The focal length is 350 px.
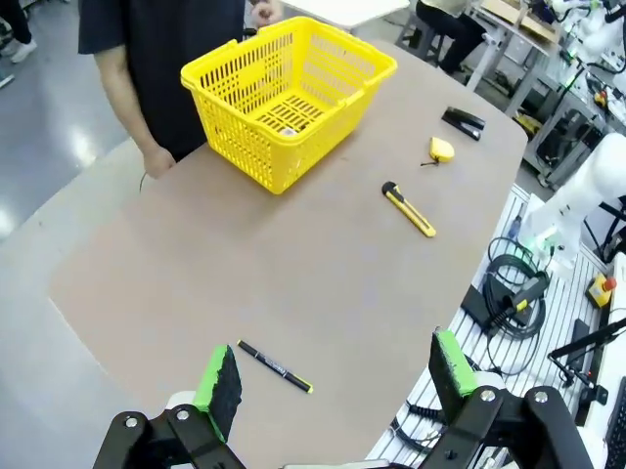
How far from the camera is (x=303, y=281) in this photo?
1.922 ft

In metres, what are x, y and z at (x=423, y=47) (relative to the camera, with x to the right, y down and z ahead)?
(0.955, -1.629, 2.623)

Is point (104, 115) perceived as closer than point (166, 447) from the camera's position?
No

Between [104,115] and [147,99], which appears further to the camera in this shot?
[104,115]

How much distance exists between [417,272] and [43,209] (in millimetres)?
1852

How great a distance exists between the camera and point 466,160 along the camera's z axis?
80.9cm

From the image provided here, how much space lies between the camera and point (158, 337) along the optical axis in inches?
19.65

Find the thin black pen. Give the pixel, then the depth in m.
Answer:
(274, 367), 0.503 m

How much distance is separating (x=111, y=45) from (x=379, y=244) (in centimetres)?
66.6

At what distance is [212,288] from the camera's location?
55.4 cm

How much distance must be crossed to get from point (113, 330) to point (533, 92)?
125.78 inches

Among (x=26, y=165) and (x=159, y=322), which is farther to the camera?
(x=26, y=165)

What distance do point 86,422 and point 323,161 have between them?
1351 millimetres

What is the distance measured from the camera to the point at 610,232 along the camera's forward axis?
1810 mm

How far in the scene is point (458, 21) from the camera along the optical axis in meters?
2.353

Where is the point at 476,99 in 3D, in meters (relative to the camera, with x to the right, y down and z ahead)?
(0.521, -0.436, 0.972)

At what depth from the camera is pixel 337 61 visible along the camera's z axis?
69.7cm

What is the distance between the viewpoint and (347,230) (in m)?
0.649
